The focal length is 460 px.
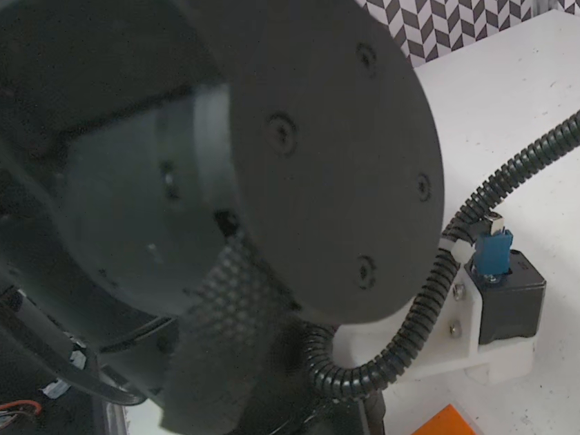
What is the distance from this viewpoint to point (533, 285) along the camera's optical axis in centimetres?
16.6

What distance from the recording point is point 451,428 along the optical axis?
0.771 feet

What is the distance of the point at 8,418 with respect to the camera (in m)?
0.365

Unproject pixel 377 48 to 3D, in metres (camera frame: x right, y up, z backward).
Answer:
(0.017, 0.030, -0.091)

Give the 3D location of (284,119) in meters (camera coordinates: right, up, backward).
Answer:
(0.000, 0.014, -0.077)

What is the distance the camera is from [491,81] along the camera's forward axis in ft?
1.886

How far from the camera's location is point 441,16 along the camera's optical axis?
70.6 centimetres

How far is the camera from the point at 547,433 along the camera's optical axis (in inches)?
8.75

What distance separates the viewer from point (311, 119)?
8.0 centimetres

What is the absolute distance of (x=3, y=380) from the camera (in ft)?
1.187

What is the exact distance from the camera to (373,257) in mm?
90

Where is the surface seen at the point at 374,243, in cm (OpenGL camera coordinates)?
(1.7, -0.5, -9.1)
